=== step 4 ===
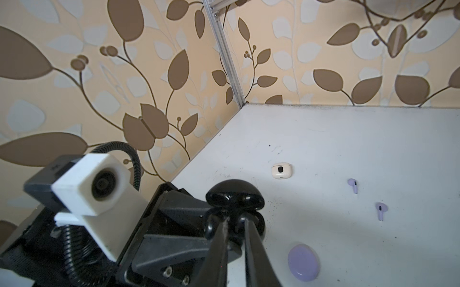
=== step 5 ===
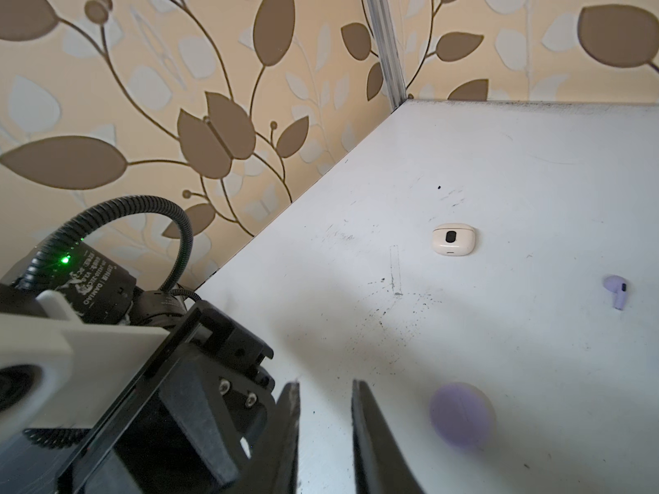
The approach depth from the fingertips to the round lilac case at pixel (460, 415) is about 9.3 cm.
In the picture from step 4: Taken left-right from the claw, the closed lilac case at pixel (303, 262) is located 11.9 cm right.
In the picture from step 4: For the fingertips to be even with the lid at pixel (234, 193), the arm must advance 3.4 cm.
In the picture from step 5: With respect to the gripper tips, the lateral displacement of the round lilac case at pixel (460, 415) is 12.3 cm right.
